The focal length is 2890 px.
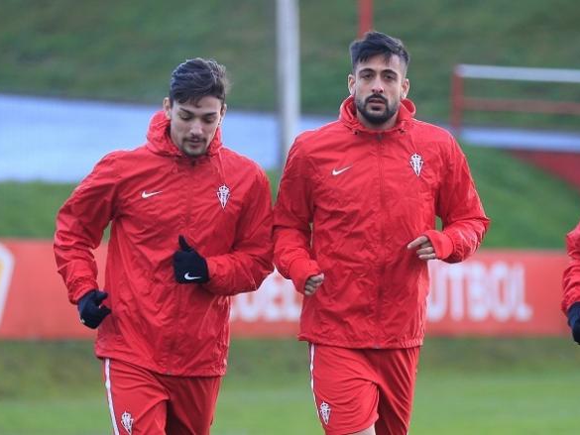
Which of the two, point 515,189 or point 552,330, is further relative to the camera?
point 515,189

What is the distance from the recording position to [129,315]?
1392 centimetres

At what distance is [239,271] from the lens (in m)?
14.0

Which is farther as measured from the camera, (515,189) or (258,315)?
(515,189)

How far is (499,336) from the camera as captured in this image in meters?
38.9

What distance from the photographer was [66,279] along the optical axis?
14.0m

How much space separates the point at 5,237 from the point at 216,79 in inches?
943

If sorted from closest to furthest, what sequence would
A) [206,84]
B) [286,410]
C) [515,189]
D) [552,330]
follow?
[206,84] → [286,410] → [552,330] → [515,189]

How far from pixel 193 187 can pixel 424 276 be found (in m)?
1.26

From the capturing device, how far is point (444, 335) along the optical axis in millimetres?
38130

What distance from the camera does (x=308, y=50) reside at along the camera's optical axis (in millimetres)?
70689

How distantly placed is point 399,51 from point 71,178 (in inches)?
1147

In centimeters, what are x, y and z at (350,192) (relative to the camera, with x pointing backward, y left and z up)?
(-1401, -29, 12)

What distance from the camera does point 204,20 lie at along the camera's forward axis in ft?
227

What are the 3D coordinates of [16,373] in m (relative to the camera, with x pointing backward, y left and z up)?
(-33.37, 3.16, -1.80)

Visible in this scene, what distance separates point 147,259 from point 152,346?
16.5 inches

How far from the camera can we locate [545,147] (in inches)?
2263

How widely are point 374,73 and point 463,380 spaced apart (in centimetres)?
2359

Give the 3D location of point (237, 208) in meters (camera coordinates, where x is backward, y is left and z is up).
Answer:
(-14.21, 0.26, 0.04)

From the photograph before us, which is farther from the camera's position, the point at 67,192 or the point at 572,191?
the point at 572,191

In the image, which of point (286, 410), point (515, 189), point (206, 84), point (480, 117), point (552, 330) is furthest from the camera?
point (480, 117)

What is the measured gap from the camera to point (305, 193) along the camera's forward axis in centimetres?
1435

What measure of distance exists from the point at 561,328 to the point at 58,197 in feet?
24.1
